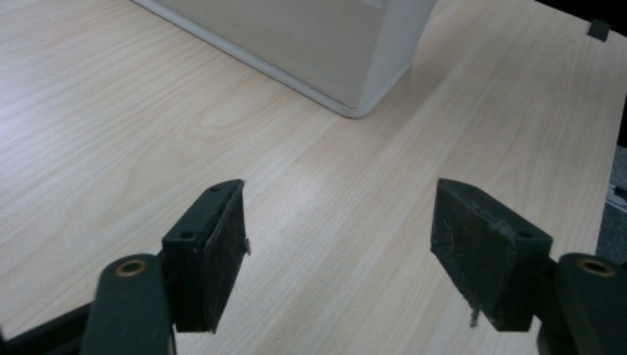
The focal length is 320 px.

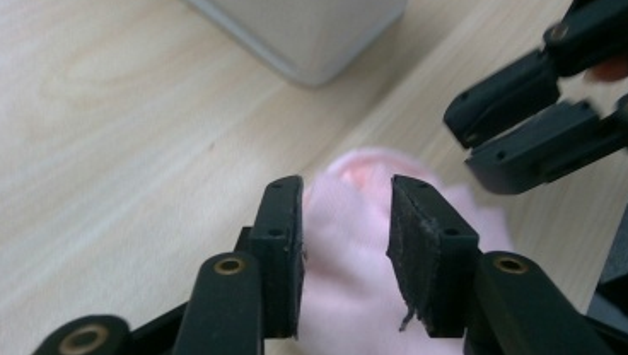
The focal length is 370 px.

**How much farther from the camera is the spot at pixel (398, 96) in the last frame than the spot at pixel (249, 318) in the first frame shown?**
4.8cm

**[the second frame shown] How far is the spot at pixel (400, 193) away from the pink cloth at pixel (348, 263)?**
about 6.0cm

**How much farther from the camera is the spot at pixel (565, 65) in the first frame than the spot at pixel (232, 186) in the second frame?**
15.4cm

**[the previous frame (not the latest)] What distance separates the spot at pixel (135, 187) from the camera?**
about 19.5cm

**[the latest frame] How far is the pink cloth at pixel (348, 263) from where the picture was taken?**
about 14.3cm

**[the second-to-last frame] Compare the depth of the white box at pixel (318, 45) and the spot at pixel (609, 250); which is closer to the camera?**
the white box at pixel (318, 45)

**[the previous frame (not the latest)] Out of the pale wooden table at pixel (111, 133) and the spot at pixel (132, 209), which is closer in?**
the spot at pixel (132, 209)

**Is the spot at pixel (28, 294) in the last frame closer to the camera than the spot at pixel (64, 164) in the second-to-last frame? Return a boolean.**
true

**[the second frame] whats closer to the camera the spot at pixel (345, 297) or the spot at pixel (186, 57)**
the spot at pixel (345, 297)

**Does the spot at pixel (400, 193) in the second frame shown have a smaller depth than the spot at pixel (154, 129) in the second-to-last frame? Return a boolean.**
true

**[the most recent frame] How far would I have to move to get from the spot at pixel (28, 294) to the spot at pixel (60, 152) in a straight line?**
about 5.8cm

